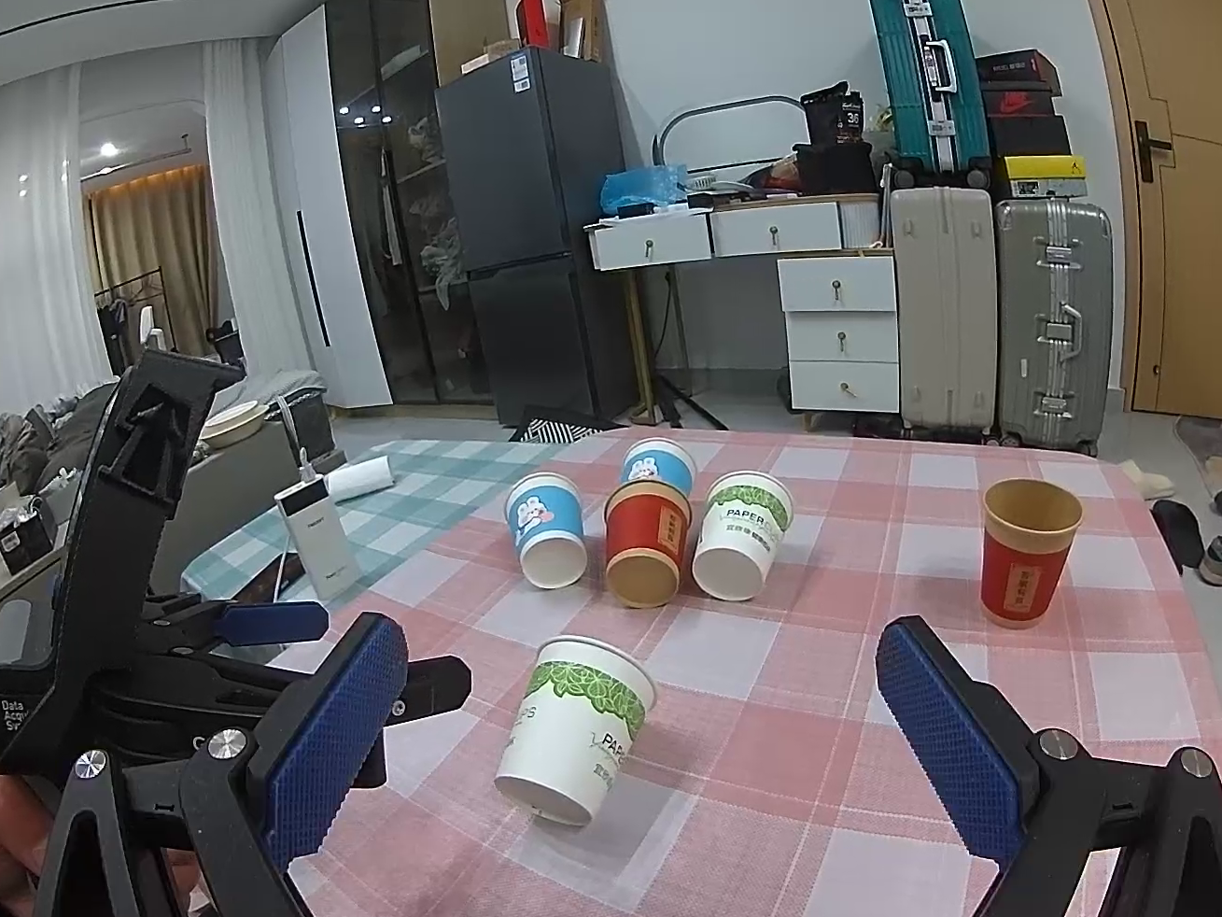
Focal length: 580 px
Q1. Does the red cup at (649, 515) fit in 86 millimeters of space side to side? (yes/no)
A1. Yes

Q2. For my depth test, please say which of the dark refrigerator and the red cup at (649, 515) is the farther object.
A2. The dark refrigerator, it's more distant.

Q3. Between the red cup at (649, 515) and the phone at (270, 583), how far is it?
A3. Best guess: 625 millimeters.

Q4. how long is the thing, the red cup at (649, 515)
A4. I'd guess 103 millimeters.

